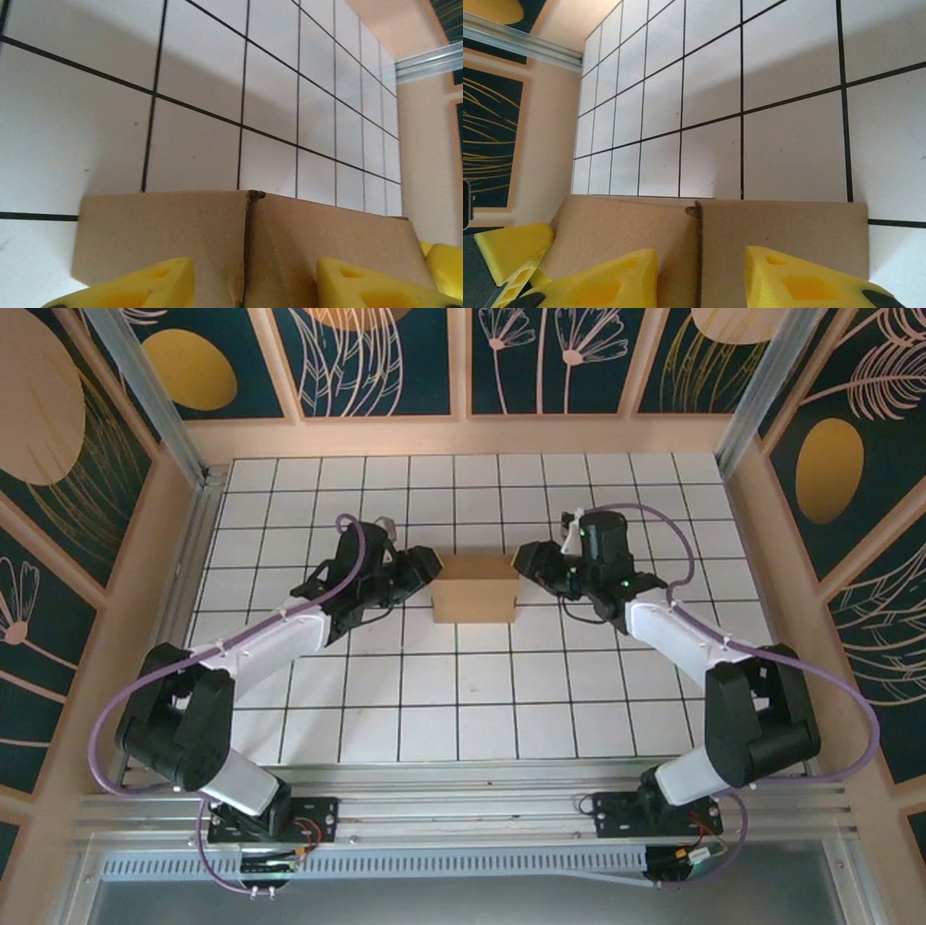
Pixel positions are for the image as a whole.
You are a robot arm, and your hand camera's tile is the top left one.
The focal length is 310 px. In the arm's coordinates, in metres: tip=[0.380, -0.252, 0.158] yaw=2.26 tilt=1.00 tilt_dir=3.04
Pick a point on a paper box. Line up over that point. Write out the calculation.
Paper box: pixel (171, 236)
Where the gripper would land: (251, 272)
Error right in the image ≈ 0.003 m
Error up in the image ≈ 0.008 m
Image right, in the arm's axes = (cos(yaw), sin(yaw)) = (cos(2.26), sin(2.26)) = (-0.636, 0.772)
Image up, in the arm's axes = (-sin(yaw), cos(yaw)) = (-0.772, -0.636)
Move = error right × image right + error up × image up = 0.003 × (-0.636, 0.772) + 0.008 × (-0.772, -0.636) = (-0.008, -0.003) m
New position = tip + move = (0.380, -0.252) + (-0.008, -0.003) = (0.372, -0.255) m
Length of the move = √((-0.008)² + (-0.003)²) = 0.009 m
Lined up already (within 0.02 m)? 0.009 < 0.02, so yes
